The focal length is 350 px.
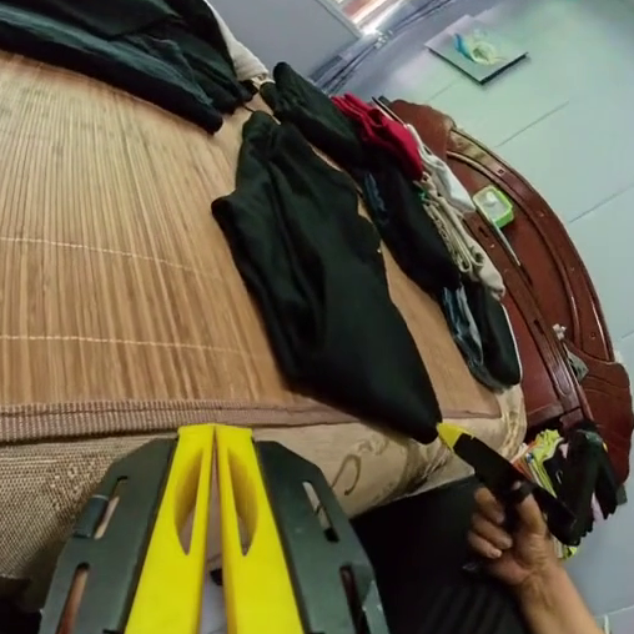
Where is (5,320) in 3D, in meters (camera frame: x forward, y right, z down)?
(0.117, -0.133, -0.010)

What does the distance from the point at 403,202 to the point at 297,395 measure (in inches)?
30.07

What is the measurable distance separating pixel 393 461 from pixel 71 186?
37.3cm

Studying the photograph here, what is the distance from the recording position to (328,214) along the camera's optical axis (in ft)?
1.764

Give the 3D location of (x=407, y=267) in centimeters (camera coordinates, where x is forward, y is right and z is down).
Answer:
(91.0, 22.6, -12.8)

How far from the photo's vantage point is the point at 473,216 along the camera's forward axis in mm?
1597

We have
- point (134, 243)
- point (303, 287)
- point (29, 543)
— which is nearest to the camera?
point (29, 543)

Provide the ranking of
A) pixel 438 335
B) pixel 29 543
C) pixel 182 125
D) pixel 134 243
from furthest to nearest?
pixel 438 335, pixel 182 125, pixel 134 243, pixel 29 543

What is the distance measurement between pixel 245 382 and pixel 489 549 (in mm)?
321

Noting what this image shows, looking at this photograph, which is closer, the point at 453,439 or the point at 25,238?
the point at 25,238

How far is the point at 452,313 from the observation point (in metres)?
1.079

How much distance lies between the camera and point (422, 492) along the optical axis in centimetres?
48.7

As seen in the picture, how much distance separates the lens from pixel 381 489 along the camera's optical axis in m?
0.340

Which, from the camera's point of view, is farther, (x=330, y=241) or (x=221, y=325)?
(x=330, y=241)

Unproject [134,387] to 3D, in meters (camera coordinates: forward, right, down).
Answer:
(0.151, -0.086, 0.030)

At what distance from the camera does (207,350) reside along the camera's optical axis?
20.7 centimetres

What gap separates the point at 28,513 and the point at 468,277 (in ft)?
3.992

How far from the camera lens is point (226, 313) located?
243 mm

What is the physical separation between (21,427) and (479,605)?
440 mm

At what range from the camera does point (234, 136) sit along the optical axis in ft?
1.750

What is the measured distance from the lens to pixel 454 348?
958mm

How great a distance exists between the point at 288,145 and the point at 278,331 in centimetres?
37.4
